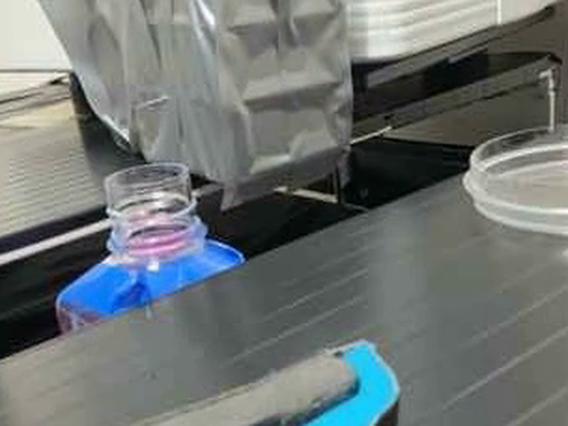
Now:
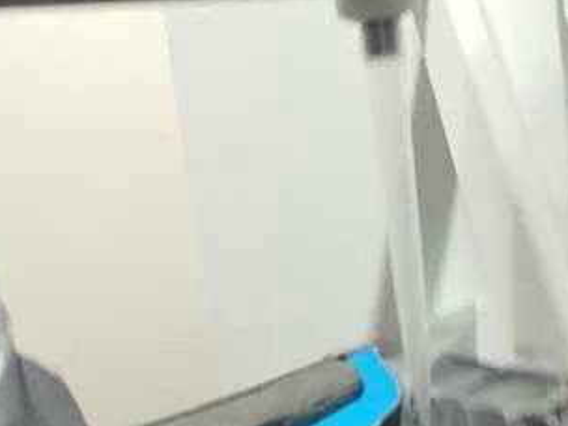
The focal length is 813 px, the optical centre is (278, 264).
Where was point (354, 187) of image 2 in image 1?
out of view
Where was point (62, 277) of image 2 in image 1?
out of view
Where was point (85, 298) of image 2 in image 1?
out of view
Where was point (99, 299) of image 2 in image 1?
out of view
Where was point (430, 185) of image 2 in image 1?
out of view
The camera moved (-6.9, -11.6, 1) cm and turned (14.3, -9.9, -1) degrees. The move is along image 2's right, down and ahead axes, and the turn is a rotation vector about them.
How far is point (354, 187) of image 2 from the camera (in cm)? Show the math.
Same point in image 1: out of view, so can't triangulate
Depth ≈ 56.4 cm
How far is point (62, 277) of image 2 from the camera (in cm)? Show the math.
Same point in image 1: out of view, so can't triangulate
Depth ≈ 92.4 cm
